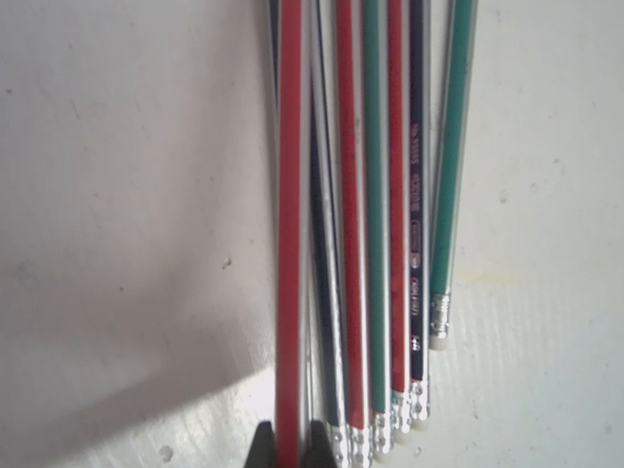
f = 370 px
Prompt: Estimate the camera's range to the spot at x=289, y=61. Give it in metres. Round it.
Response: About 0.09 m

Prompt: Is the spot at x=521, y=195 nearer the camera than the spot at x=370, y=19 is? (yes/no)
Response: No

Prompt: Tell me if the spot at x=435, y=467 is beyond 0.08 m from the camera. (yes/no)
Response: Yes

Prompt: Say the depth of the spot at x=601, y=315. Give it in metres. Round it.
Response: About 0.19 m

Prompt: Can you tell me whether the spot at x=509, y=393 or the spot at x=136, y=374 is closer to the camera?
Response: The spot at x=136, y=374

